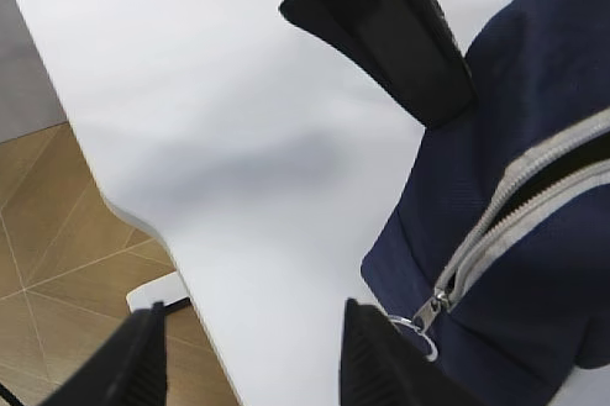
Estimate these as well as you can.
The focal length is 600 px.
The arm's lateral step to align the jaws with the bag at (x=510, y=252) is 0.087 m to the right.
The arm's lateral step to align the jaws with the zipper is 0.109 m to the right.
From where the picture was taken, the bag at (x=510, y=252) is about 0.201 m away.
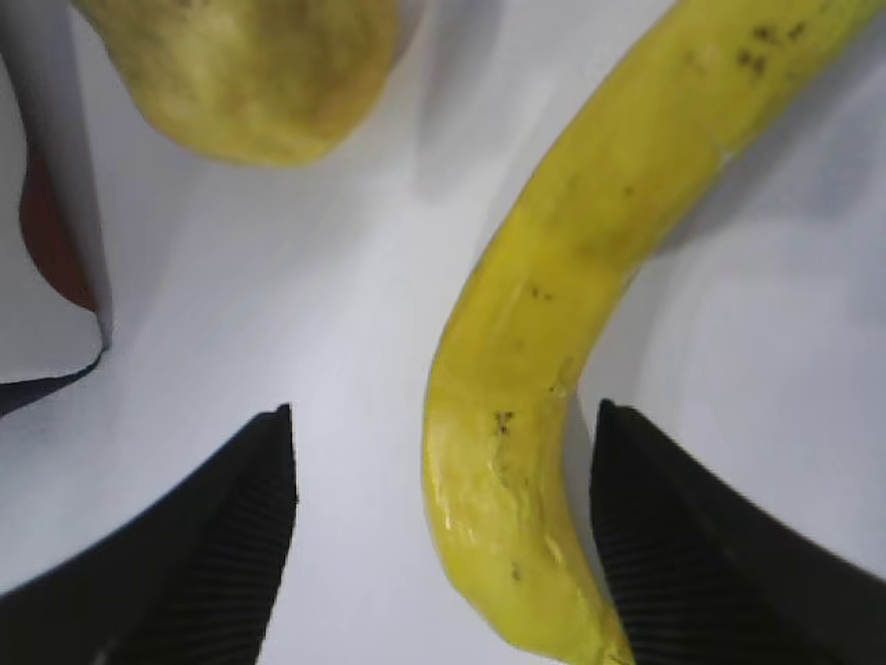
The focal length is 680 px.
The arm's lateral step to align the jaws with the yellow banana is 0.051 m to the right.
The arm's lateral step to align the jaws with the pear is 0.037 m to the left.
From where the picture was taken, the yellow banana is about 0.132 m away.
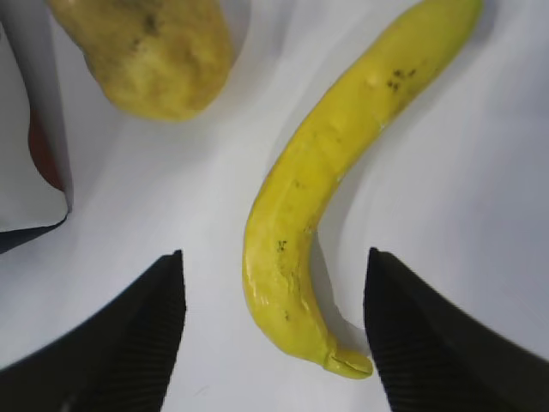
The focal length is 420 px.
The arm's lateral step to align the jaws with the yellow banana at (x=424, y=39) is 0.071 m to the right.
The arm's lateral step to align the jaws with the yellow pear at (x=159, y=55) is 0.046 m to the left.
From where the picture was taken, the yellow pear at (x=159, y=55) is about 0.179 m away.
